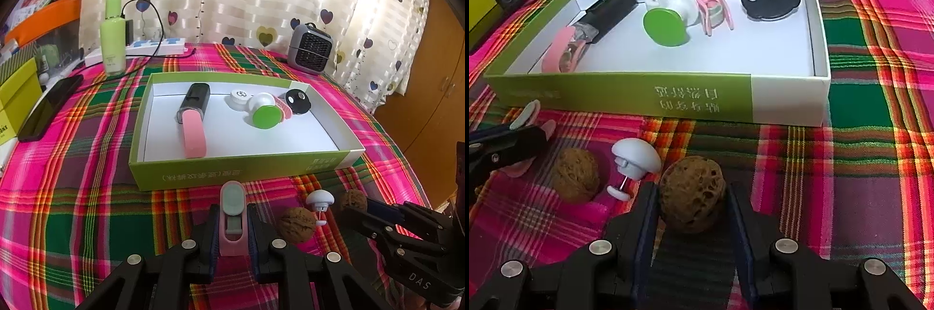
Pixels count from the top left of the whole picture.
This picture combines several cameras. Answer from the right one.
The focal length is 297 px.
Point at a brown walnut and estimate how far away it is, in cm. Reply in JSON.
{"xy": [692, 200], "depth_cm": 10.7}
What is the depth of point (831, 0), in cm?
22.6
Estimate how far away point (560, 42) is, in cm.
21.5
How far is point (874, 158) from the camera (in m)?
0.13
